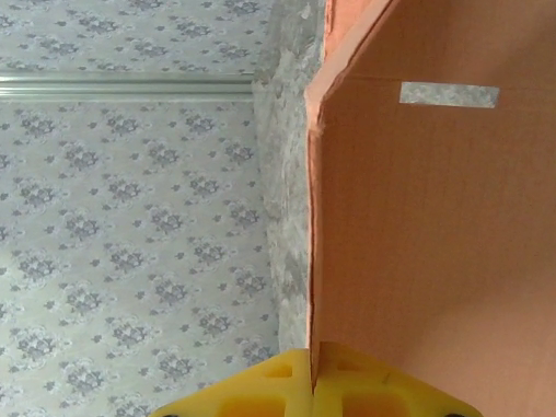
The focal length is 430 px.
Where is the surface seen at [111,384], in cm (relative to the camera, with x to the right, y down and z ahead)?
(-24.9, 26.4, 65.5)

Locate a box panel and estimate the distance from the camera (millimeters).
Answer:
(482,252), 101 millimeters

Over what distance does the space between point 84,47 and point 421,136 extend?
693mm

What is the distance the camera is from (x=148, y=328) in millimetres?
682

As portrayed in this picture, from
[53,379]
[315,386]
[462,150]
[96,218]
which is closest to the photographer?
[315,386]

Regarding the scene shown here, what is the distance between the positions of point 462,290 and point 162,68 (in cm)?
72.1

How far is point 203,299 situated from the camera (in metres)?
0.706

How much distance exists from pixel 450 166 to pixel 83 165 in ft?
2.379

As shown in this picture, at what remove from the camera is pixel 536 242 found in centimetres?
10.0

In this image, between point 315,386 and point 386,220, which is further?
point 386,220

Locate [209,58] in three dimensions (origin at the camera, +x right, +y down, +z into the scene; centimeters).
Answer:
(-11.3, -25.0, 71.9)

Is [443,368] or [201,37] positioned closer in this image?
[443,368]

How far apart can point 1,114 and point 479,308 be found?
80.7 centimetres

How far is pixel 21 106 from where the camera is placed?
0.725 m

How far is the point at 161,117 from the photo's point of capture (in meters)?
0.763

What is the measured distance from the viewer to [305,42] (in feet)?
1.364

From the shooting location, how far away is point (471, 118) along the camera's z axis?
0.090m

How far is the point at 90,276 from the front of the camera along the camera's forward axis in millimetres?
685
